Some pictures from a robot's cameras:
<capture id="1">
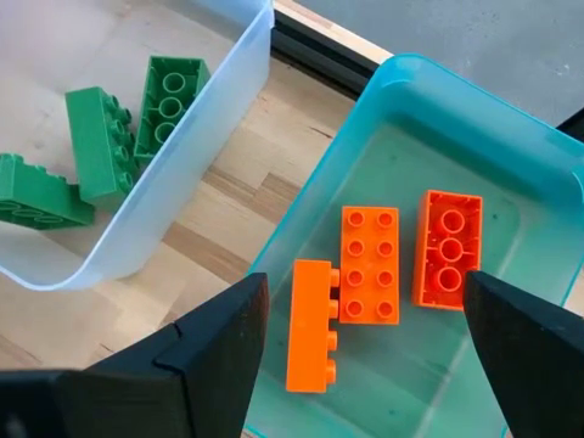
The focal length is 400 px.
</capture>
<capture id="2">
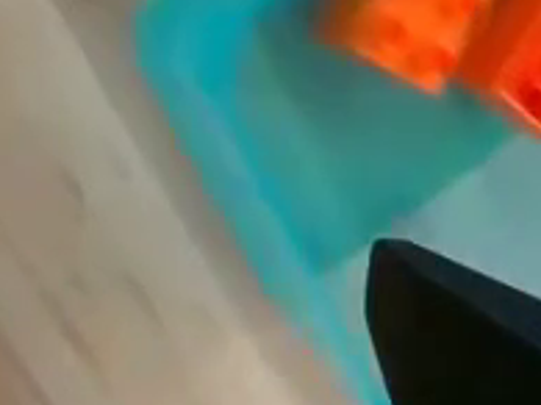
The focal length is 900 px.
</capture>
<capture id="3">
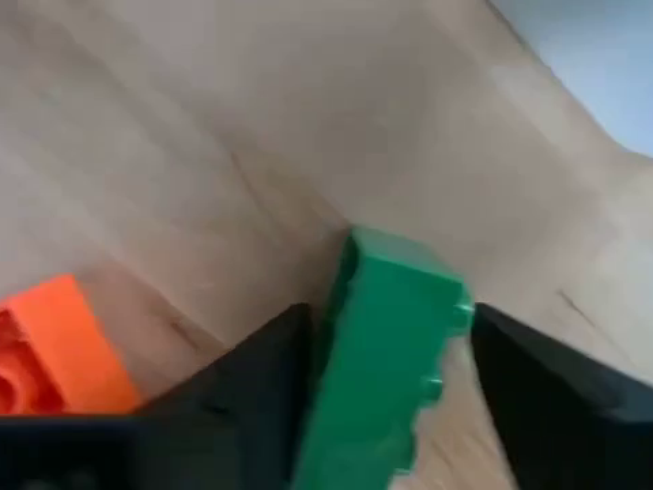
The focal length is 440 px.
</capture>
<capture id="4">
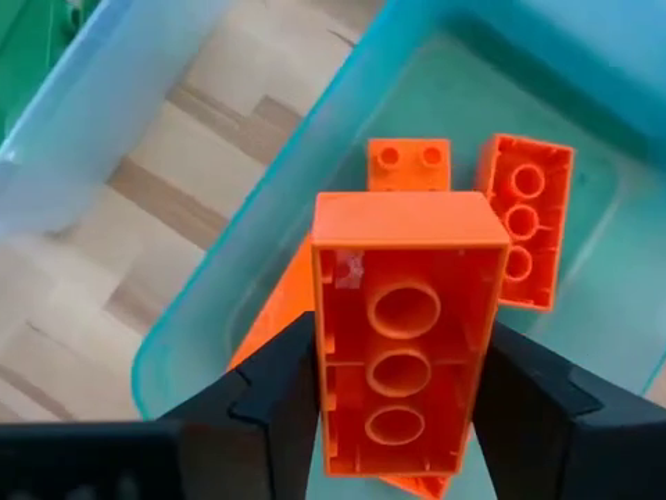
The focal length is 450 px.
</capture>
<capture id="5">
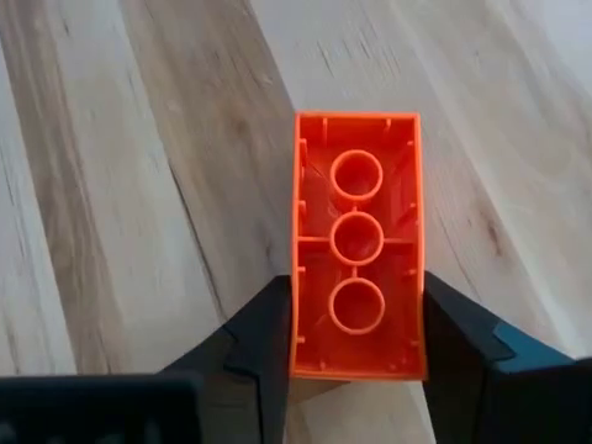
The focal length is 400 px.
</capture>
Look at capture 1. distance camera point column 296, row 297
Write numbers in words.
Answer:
one hundred ninety-nine millimetres
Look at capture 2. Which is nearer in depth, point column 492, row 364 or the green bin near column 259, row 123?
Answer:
point column 492, row 364
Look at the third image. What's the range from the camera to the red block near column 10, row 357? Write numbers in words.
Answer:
eighty-six millimetres
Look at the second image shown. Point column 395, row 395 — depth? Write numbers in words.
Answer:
one hundred seven millimetres
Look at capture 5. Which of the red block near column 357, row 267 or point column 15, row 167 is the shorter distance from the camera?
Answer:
the red block near column 357, row 267
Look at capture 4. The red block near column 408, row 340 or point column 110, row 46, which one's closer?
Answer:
the red block near column 408, row 340
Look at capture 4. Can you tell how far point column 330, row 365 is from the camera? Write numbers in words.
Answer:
eighty-six millimetres
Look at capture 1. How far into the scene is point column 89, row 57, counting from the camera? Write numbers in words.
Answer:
two hundred seventy-four millimetres
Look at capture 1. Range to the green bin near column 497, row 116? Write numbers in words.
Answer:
one hundred ninety-one millimetres
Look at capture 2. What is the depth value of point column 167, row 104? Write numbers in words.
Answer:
two hundred forty-four millimetres
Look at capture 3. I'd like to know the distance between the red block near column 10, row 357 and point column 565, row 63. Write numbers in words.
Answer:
one hundred twenty-nine millimetres
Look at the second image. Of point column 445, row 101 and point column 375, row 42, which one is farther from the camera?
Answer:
point column 445, row 101
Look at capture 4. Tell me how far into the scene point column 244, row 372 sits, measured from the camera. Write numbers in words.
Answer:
seventy-four millimetres
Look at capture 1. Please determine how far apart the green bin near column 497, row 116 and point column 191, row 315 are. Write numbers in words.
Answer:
one hundred eighty millimetres
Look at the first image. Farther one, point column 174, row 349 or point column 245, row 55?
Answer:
point column 245, row 55
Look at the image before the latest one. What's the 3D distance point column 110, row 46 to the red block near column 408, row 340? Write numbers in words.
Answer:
one hundred twenty-six millimetres
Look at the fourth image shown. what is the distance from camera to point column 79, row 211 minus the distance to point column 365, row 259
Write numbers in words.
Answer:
one hundred eight millimetres
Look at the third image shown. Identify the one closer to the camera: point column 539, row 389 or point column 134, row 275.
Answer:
point column 539, row 389
